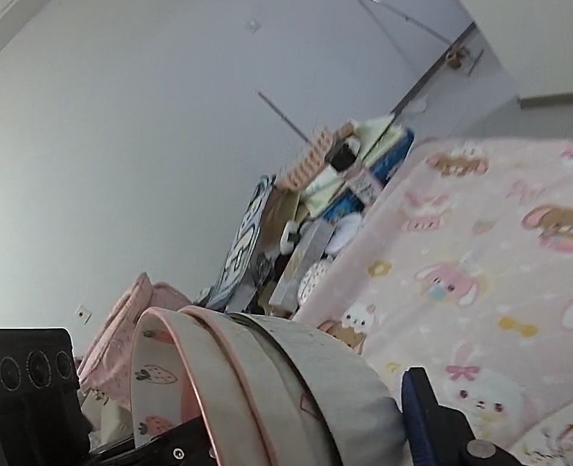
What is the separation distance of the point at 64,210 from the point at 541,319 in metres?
2.45

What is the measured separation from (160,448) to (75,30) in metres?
2.67

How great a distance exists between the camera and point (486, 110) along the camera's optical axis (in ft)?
6.25

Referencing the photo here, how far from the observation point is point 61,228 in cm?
207.1

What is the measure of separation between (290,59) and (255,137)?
0.63 metres

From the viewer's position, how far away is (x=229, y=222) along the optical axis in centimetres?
245.8

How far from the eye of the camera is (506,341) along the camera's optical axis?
0.24 metres

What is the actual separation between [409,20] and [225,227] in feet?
7.47

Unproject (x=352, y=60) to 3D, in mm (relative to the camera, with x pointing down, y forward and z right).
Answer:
(-1327, 2609, 453)

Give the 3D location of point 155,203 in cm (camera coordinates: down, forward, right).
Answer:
(-20.1, 227.0, -83.3)

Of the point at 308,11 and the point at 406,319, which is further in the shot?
the point at 308,11

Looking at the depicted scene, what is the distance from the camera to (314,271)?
46.3 cm

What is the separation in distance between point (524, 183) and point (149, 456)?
398 mm

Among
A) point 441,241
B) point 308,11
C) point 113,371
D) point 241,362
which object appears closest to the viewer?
point 241,362

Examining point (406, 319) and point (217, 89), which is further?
point (217, 89)

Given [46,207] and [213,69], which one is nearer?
[46,207]

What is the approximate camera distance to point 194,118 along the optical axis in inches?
90.09

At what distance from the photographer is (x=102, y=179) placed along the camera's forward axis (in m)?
2.13

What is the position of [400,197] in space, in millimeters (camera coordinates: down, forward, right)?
(-46, 458, 142)

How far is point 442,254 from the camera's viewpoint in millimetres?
363

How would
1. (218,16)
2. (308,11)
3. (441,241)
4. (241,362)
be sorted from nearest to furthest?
(241,362), (441,241), (218,16), (308,11)

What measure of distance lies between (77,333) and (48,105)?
1.48m

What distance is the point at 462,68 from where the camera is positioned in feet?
8.49
